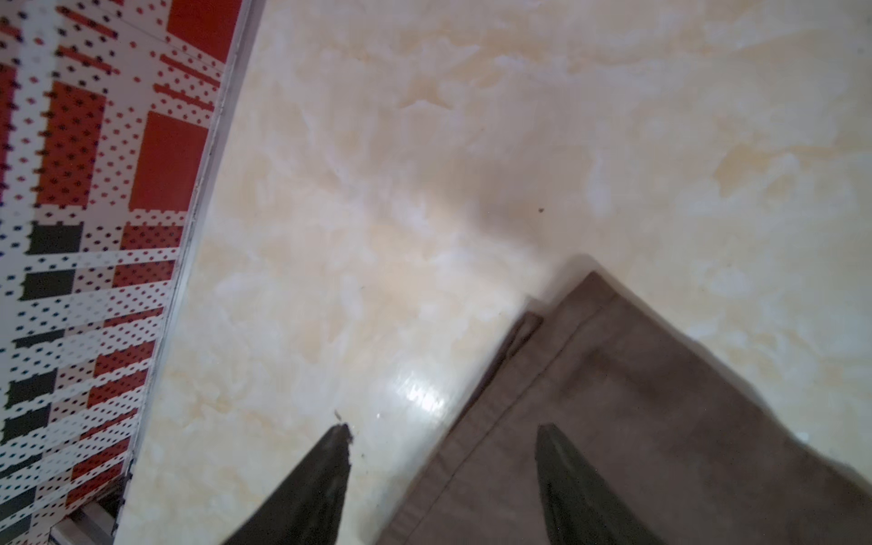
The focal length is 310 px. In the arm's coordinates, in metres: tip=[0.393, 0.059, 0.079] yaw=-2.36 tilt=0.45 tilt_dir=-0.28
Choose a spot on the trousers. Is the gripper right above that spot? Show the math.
Trousers: at (660, 424)
Where the gripper would land: (470, 360)
Gap right in the picture ≈ 0.090 m
Gap up in the picture ≈ -0.022 m
Picture right, in the arm's axes = (cos(yaw), sin(yaw)) = (cos(-2.36), sin(-2.36)) = (-0.710, -0.704)
Picture up, in the arm's axes = (-sin(yaw), cos(yaw)) = (0.704, -0.710)
Move = gap right × picture right + gap up × picture up = 0.090 × (-0.710, -0.704) + (-0.022) × (0.704, -0.710) = (-0.079, -0.048) m
Goal = tip + move = (0.393, 0.059) + (-0.079, -0.048) = (0.314, 0.011) m
Distance to move = √((-0.079)² + (-0.048)²) = 0.092 m
Lined up (within 0.02 m)? 0.092 ≥ 0.02, so no
